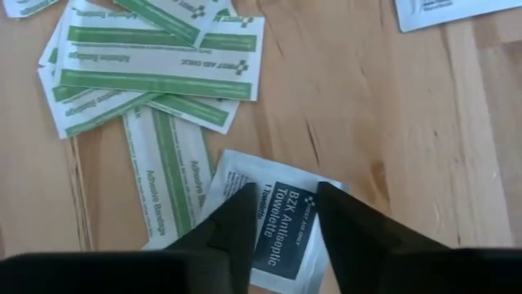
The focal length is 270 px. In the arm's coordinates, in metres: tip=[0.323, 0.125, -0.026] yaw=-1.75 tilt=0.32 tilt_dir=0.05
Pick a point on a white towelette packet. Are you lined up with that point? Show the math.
White towelette packet: pixel (280, 220)
Spot straight below the gripper: (291, 192)
Error right in the image: about -0.004 m
Error up in the image: about -0.012 m
Image right, in the arm's axes = (cos(yaw), sin(yaw)) = (cos(-1.75), sin(-1.75)) = (-0.178, -0.984)
Image up, in the arm's axes = (-sin(yaw), cos(yaw)) = (0.984, -0.178)
Move = error right * image right + error up * image up = -0.004 * (-0.178, -0.984) + (-0.012) * (0.984, -0.178) = (-0.011, 0.006) m
Goal = tip + move = (0.323, 0.125) + (-0.011, 0.006) = (0.312, 0.131) m
Length of the move = sqrt((-0.011)^2 + 0.006^2) = 0.013 m
Lined up (within 0.02 m)? 0.013 < 0.02, so yes
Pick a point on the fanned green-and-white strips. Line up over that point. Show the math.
Fanned green-and-white strips: pixel (155, 60)
Spot straight below the gripper: (291, 192)
Error right in the image: about -0.056 m
Error up in the image: about 0.054 m
Image right, in the arm's axes = (cos(yaw), sin(yaw)) = (cos(-1.75), sin(-1.75)) = (-0.178, -0.984)
Image up, in the arm's axes = (-sin(yaw), cos(yaw)) = (0.984, -0.178)
Move = error right * image right + error up * image up = -0.056 * (-0.178, -0.984) + 0.054 * (0.984, -0.178) = (0.063, 0.045) m
Goal = tip + move = (0.323, 0.125) + (0.063, 0.045) = (0.386, 0.170) m
Length of the move = sqrt(0.063^2 + 0.045^2) = 0.077 m
Lined up to begin with (within 0.02 m)? 0.077 >= 0.02, so no
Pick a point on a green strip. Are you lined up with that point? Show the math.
Green strip: pixel (167, 159)
Spot straight below the gripper: (291, 192)
Error right in the image: about -0.052 m
Error up in the image: about 0.013 m
Image right, in the arm's axes = (cos(yaw), sin(yaw)) = (cos(-1.75), sin(-1.75)) = (-0.178, -0.984)
Image up, in the arm's axes = (-sin(yaw), cos(yaw)) = (0.984, -0.178)
Move = error right * image right + error up * image up = -0.052 * (-0.178, -0.984) + 0.013 * (0.984, -0.178) = (0.022, 0.049) m
Goal = tip + move = (0.323, 0.125) + (0.022, 0.049) = (0.345, 0.174) m
Length of the move = sqrt(0.022^2 + 0.049^2) = 0.054 m
Lined up (within 0.02 m)? 0.054 >= 0.02, so no
